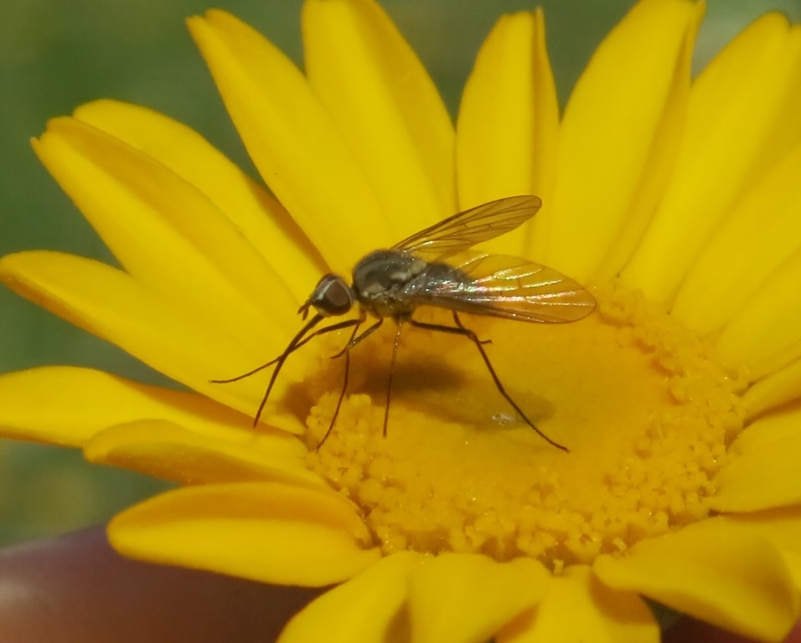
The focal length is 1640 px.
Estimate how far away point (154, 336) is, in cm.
4.7
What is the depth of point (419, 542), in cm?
4.5
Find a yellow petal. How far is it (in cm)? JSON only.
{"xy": [249, 532], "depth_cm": 4.1}
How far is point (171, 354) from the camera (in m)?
0.047
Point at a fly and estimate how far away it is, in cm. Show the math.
Position in the image: (440, 286)
Edge pixels: (212, 380), (571, 280)
Size in pixels = sqrt((571 - 212)^2 + (380 - 280)^2) = 373 px
Real size ≈ 1.1 cm
Depth = focal length * real size / size in pixels = 1640 * 1.1 / 373 = 4.8 cm
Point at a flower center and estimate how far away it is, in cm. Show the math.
Position in the image: (501, 464)
Edge pixels: (310, 447), (739, 420)
Size in pixels = sqrt((739 - 310)^2 + (447 - 420)^2) = 430 px
Real size ≈ 1.3 cm
Depth = focal length * real size / size in pixels = 1640 * 1.3 / 430 = 5.0 cm
